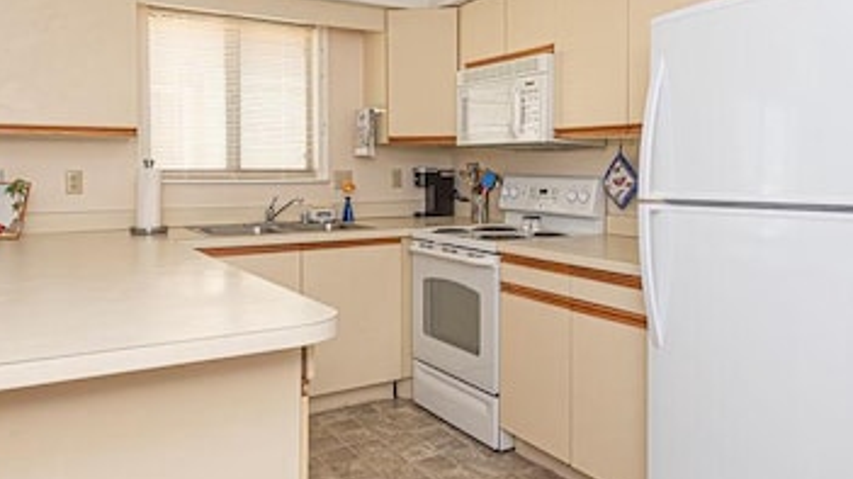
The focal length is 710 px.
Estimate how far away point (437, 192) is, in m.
4.340
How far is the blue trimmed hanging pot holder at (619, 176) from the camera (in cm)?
322.1
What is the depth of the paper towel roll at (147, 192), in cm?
340.0
